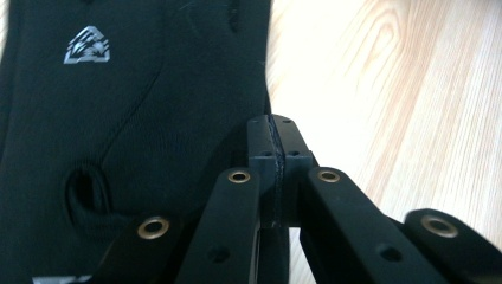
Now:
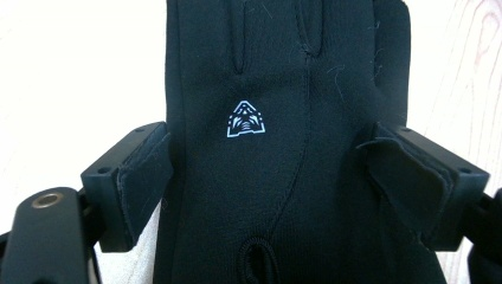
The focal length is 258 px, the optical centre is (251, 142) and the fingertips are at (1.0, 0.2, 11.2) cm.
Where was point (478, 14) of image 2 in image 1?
[377, 24]
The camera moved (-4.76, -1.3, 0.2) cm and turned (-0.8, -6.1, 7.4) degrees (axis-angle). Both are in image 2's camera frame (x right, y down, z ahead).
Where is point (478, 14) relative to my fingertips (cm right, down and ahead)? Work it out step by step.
Match in image 1: (377, 24)
Lens distortion: small
Corrected for the turn = (377, 24) rotated by (0.8, 6.1, -7.4) degrees = (396, -5)
Shift in x = 396 − 478 = -82 px
Pixels from centre = 396 − 251 = 145 px
Depth = (focal length × move right − pixels from centre × move ahead) / shift = (258 × (-4.76) − 145 × 0.2) / (-82) = (-1228.08 − 29) / (-82) = -1257.08 / (-82) = 15.3 cm
Right of the camera ≈ 13.6 cm
Down from the camera ≈ -7.7 cm
Offset = (right, down, depth) − fingertips = (13.6, -7.7, 15.3) − (1.0, 0.2, 11.2) = (12.6, -7.9, 4.1) cm
If I closed now, would that point be between the fingertips? no
